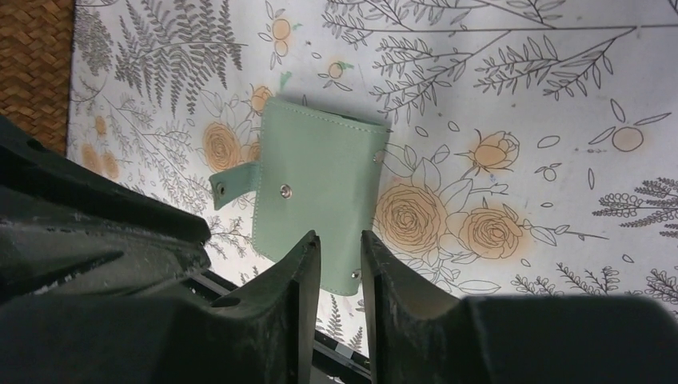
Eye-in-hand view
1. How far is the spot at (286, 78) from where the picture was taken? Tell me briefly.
The spot at (286, 78) sits about 20.3 centimeters away.
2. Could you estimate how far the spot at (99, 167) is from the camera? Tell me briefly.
36.1 centimeters, roughly.
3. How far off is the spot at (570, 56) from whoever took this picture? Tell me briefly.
13.0 centimeters from the camera.
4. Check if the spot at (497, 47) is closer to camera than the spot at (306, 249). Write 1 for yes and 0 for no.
0
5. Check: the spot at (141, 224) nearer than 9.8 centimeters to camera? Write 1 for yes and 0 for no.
0
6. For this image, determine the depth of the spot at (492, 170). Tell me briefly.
Looks like 15.7 centimeters.
